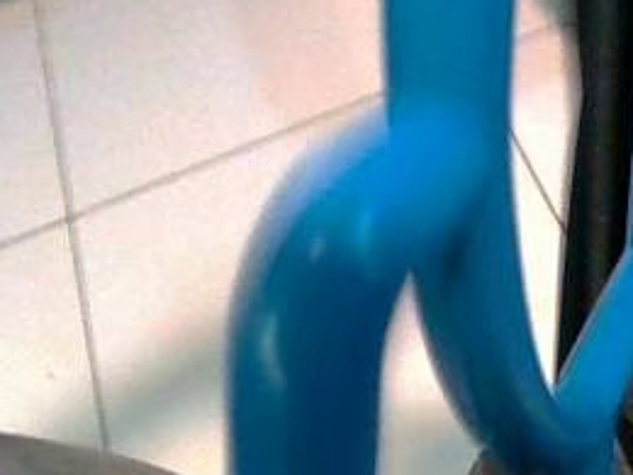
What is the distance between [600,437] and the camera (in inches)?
3.19

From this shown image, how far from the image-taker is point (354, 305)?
0.068m

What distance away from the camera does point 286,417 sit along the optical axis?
0.229 ft

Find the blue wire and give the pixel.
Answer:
[432, 28]

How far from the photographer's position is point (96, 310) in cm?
115.5

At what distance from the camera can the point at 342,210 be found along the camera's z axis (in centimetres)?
6.8
